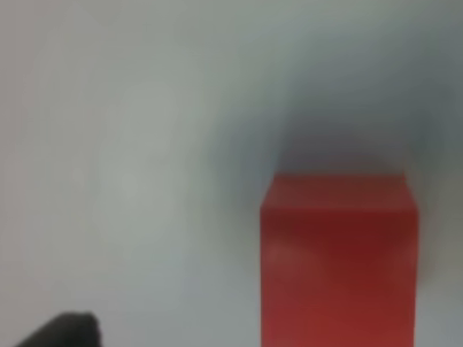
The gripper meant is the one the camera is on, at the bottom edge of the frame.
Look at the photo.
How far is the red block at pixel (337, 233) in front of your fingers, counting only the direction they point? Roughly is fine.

approx. 53 mm

